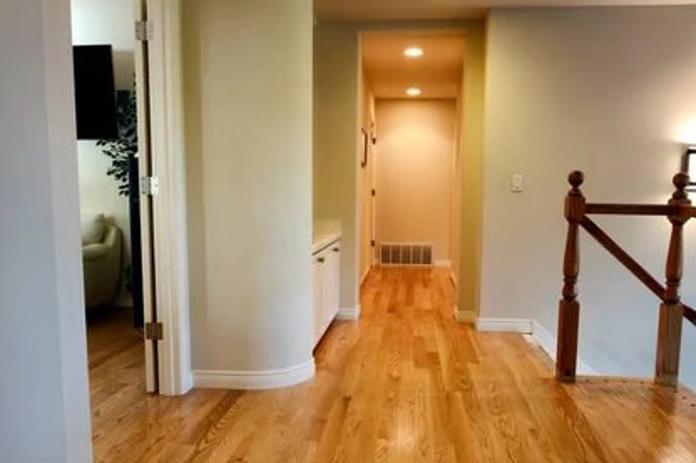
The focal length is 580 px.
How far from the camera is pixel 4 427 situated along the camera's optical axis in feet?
1.64

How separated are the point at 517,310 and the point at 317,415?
6.97 ft

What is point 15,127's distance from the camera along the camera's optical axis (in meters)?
0.53

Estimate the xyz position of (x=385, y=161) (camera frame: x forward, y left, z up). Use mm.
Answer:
(8339, -543, 991)

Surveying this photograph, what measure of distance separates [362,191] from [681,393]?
3243mm

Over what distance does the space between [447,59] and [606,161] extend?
6.93 ft

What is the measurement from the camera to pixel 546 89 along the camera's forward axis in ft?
13.2

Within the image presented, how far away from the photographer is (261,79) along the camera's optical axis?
9.11ft

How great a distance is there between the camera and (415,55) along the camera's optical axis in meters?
5.40

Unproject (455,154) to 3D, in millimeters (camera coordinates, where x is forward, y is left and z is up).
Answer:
(7215, -1341, 944)

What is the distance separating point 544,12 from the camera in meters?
4.00

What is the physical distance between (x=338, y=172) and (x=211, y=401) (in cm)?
233

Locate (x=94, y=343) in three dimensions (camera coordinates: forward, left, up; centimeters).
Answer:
(375, 163, -72)

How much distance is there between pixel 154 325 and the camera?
9.08ft

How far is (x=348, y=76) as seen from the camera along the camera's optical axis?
453 cm

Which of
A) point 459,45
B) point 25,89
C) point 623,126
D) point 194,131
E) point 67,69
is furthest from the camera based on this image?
point 459,45

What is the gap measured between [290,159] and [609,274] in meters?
2.51

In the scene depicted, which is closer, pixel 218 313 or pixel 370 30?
pixel 218 313

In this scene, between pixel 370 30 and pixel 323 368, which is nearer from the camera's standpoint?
pixel 323 368

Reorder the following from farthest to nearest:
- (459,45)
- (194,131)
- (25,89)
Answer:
(459,45)
(194,131)
(25,89)

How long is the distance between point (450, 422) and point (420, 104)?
638 cm

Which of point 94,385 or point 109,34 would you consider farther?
point 109,34

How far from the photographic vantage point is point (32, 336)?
0.54 metres
